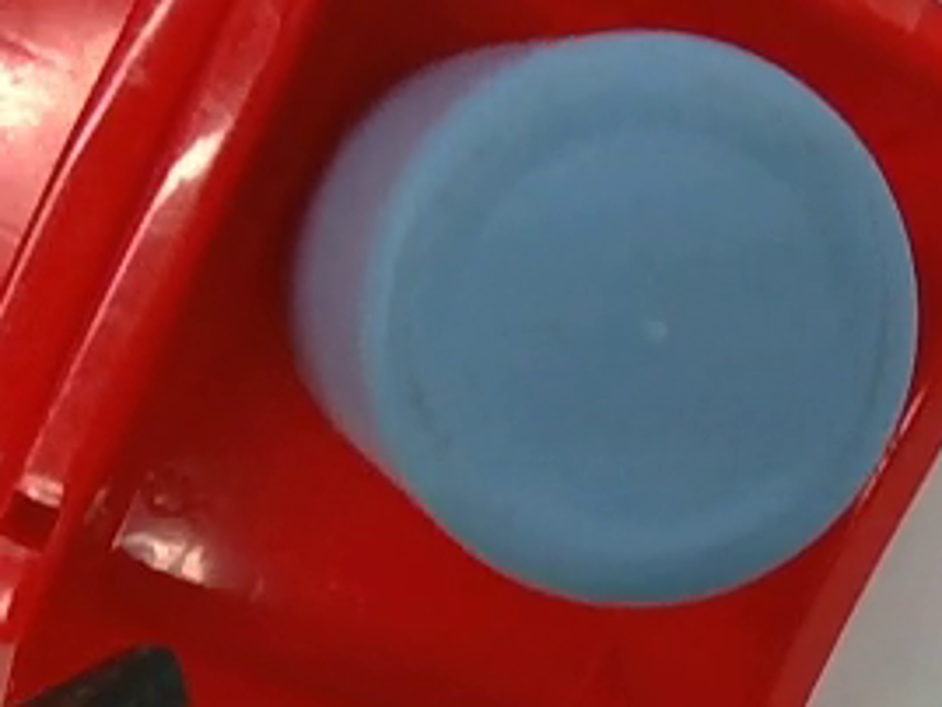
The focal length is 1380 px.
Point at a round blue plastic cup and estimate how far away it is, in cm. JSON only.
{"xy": [611, 288], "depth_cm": 14.2}
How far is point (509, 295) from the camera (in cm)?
14.1
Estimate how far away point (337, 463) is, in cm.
26.8
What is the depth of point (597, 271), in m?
0.142
